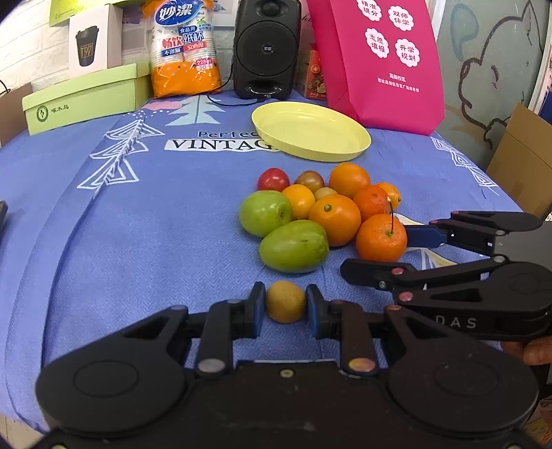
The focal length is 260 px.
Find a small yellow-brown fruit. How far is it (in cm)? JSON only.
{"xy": [286, 301], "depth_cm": 13.8}
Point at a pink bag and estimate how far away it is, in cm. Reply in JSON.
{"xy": [383, 62], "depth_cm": 42.1}
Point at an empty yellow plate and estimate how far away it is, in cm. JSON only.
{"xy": [345, 145], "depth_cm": 36.8}
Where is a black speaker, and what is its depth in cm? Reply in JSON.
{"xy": [265, 48], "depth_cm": 40.9}
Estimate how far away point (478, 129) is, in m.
0.829
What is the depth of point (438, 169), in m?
0.378
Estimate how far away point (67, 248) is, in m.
0.156
